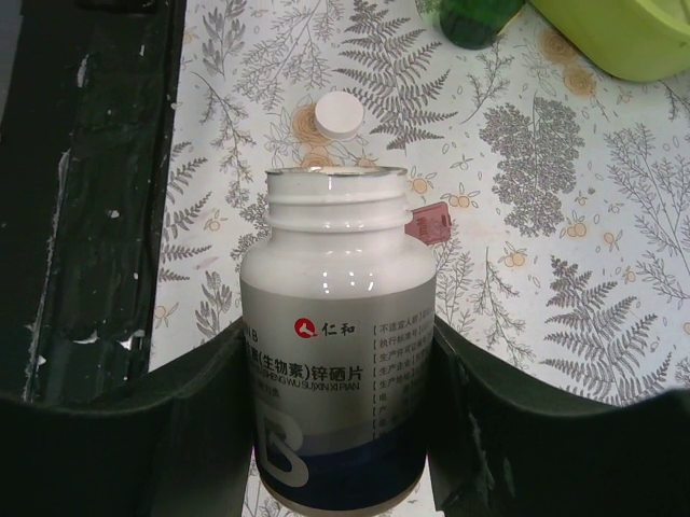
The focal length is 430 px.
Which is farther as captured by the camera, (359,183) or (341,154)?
(341,154)

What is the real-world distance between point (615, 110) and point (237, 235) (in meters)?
0.340

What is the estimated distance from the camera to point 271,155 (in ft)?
1.097

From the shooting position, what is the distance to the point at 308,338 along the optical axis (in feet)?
0.302

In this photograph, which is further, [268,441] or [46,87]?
[46,87]

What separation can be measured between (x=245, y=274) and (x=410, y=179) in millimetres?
256

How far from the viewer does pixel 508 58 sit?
37.4cm

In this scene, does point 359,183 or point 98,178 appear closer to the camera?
point 359,183

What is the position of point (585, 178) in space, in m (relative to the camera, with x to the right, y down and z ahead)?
(0.199, -0.070, 0.347)

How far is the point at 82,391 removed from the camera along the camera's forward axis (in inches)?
11.11

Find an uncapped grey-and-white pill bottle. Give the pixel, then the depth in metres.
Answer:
(337, 345), 0.092 metres

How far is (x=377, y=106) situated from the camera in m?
0.353

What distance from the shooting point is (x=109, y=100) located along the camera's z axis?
341 mm

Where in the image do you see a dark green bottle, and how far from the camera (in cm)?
[469, 16], 34.4 cm

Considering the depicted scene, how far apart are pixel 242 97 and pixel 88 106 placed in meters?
0.122

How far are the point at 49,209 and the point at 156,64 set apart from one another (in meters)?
0.148

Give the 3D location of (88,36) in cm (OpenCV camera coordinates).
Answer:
(-21.7, -19.2, 35.4)

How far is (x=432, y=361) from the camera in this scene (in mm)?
114

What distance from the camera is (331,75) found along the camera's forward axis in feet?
1.173
